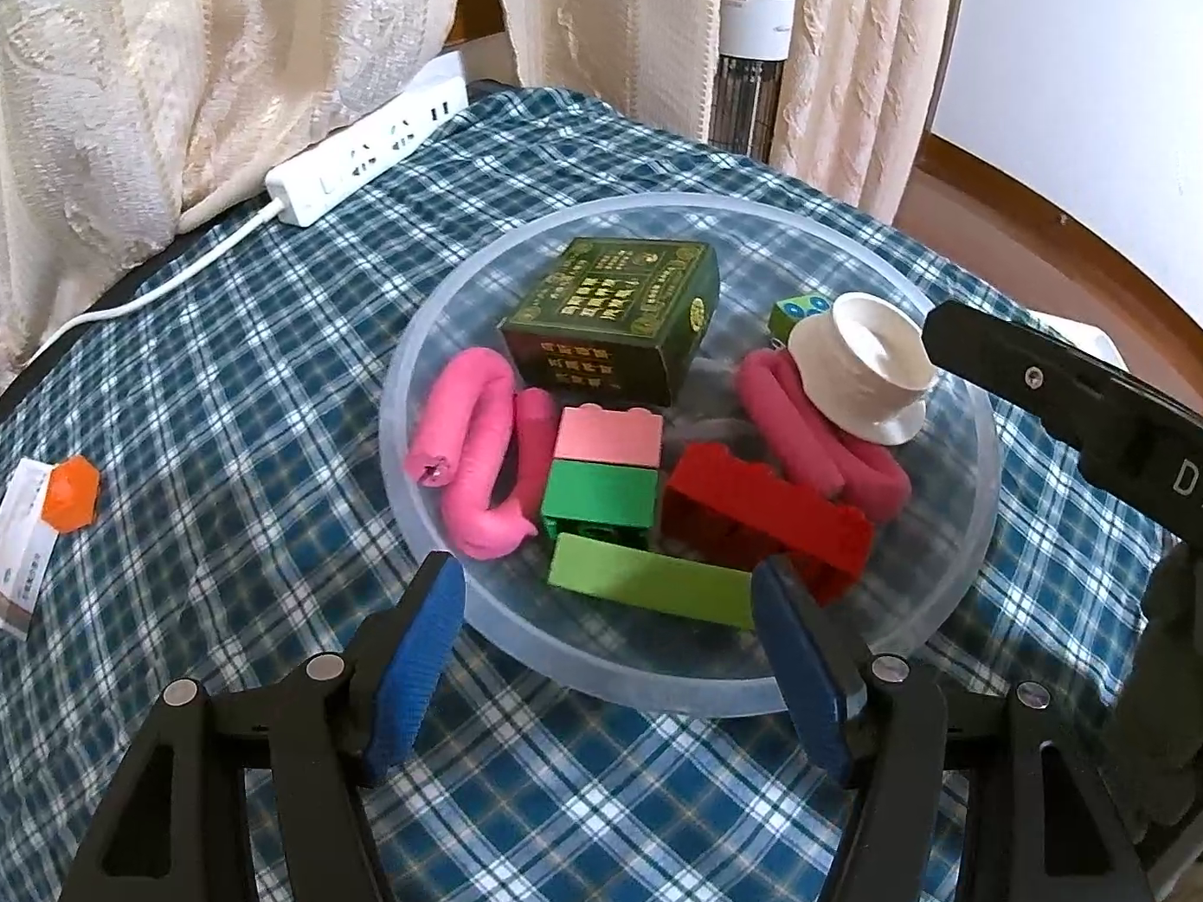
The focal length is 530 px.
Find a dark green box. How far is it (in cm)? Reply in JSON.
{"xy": [619, 316], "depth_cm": 18.4}
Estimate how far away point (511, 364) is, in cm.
22.0
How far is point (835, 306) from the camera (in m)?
0.182
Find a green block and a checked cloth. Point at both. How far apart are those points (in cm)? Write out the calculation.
Green block: pixel (638, 577), depth ≈ 13.8 cm
Checked cloth: pixel (547, 820), depth ≈ 12.3 cm
Gap in the image plane ≈ 7.9 cm
Depth gap = 13.8 - 12.3 = 1.5 cm
Distance = sqrt(gap in the image plane^2 + depth gap^2) = sqrt(7.9^2 + 1.5^2) = 8.0 cm
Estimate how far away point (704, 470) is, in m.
0.154
